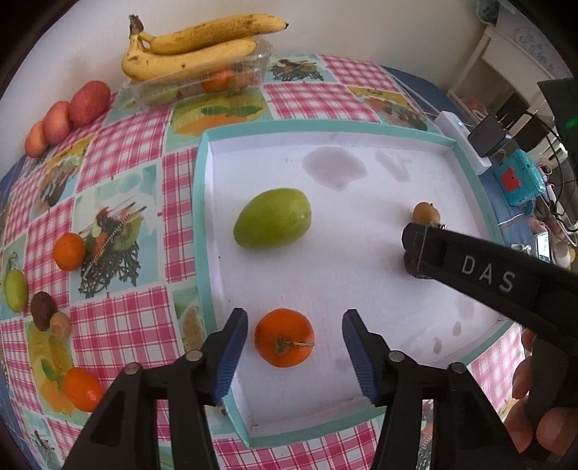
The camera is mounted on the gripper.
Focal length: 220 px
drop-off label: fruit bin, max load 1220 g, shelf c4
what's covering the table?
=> it's covered with a patchwork-style cloth that has pink checks and fruit pictures.
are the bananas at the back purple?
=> no, they're yellow
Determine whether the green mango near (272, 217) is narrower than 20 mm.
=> No
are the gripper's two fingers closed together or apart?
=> they're apart
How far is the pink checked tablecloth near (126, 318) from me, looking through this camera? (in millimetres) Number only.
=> 131
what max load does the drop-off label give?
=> the label gives a max load of 1220 g.
